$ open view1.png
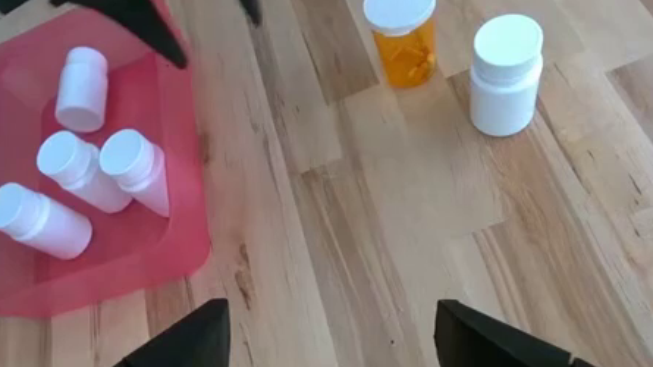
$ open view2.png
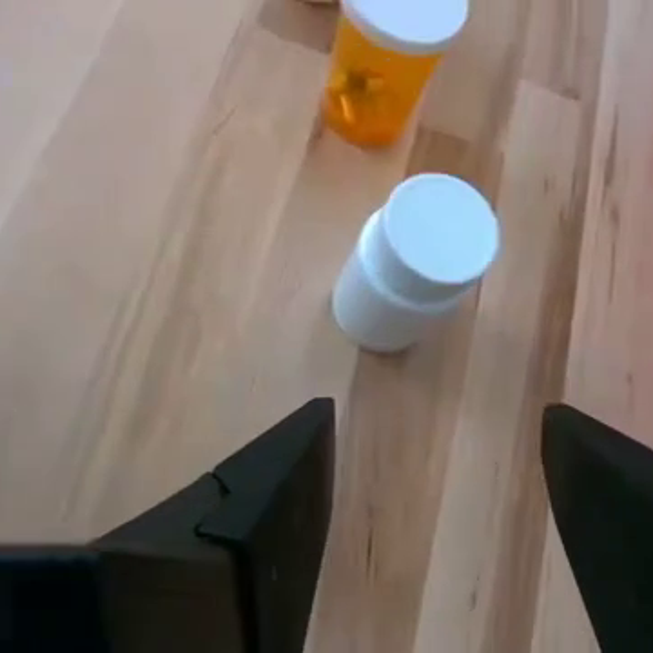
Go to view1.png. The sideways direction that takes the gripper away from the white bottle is left.
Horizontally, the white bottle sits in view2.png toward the right.
